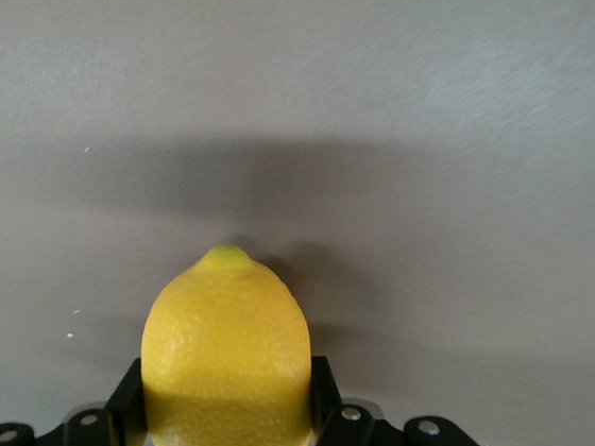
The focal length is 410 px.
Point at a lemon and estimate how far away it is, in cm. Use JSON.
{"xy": [227, 354], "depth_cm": 13.2}
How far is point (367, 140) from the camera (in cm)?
15.9
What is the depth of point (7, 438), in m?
0.103
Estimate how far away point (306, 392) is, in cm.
14.1
